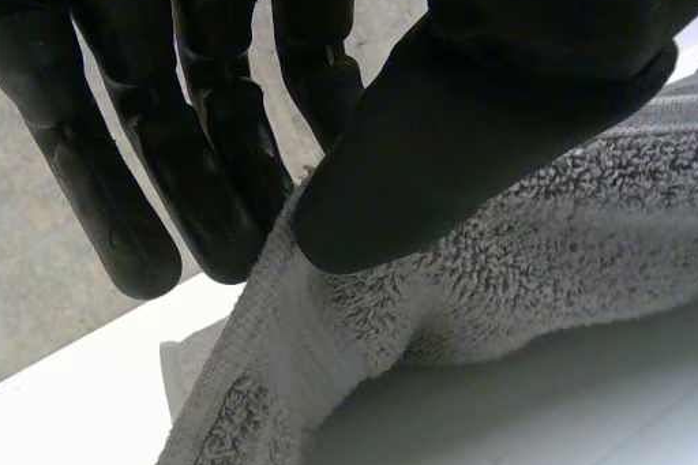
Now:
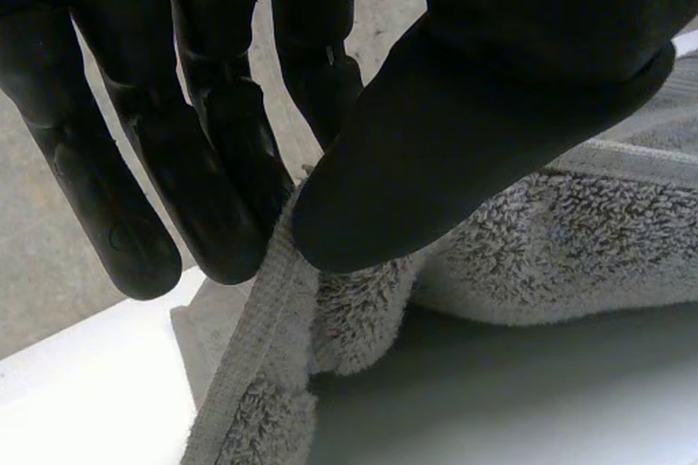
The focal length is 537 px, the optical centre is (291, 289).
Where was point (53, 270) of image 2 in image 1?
[60, 287]
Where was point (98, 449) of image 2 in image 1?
[111, 456]
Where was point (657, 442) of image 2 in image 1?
[587, 434]
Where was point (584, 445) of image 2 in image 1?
[527, 438]
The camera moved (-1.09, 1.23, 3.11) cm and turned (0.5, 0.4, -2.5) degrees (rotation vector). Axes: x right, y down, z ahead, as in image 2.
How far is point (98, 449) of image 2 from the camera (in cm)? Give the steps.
Same point in image 1: (111, 456)
Lens distortion: small
With the camera's turn undone = (111, 456) rotated by (-0.5, -0.4, 2.5) degrees = (99, 453)
Disparity in y = 453 - 449 = 4 px, too small to triangulate
Depth by eye ~ 32.9 cm
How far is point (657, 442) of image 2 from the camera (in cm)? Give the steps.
Same point in image 1: (587, 434)
Lens distortion: small
With the camera's turn undone = (587, 434) rotated by (-0.5, -0.4, 2.5) degrees = (576, 451)
Disparity in x = 576 - 657 = -81 px
Pixels from centre = 576 - 291 = 285 px
Depth = (focal length * move right - pixels from centre * move ahead) / disparity = (537 * (-1.09) - 285 * 3.11) / (-81) = (-585.33 - 886.35) / (-81) = -1471.68 / (-81) = 18.2 cm
